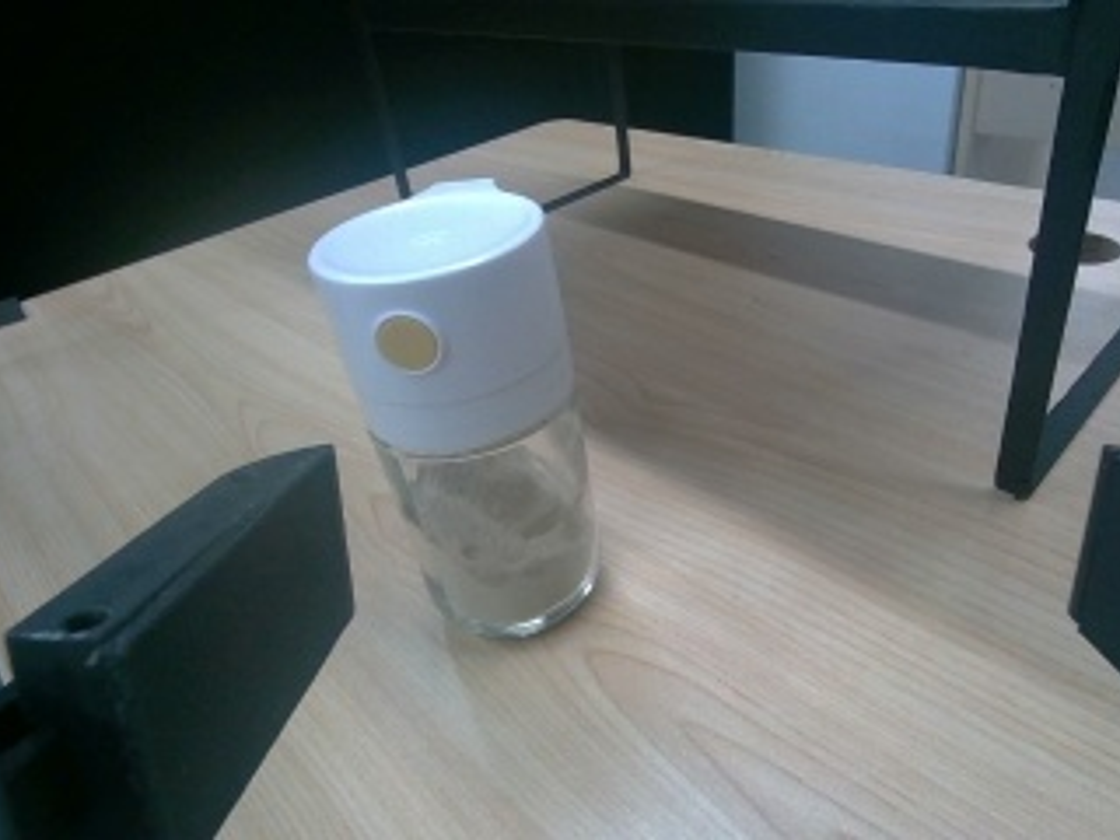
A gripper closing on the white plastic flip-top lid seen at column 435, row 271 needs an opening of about 6.4 cm.
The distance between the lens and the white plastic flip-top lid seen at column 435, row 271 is 20.0 cm.
